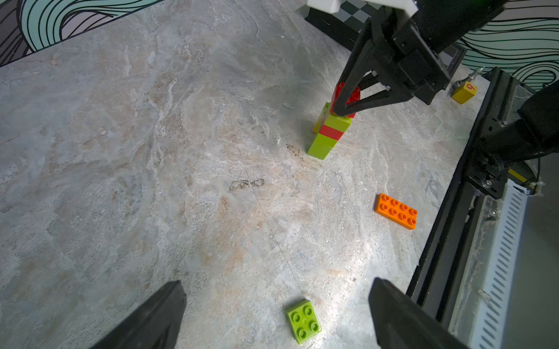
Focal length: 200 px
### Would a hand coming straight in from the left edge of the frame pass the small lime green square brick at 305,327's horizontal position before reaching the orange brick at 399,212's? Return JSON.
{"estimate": "yes"}

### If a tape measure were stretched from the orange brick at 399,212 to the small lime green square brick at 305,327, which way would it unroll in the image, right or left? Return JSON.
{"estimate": "left"}

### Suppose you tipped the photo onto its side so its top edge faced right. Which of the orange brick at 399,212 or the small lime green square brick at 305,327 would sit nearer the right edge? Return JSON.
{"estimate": "the orange brick"}

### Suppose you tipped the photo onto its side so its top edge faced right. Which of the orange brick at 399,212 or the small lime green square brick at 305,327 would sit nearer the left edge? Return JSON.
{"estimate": "the small lime green square brick"}

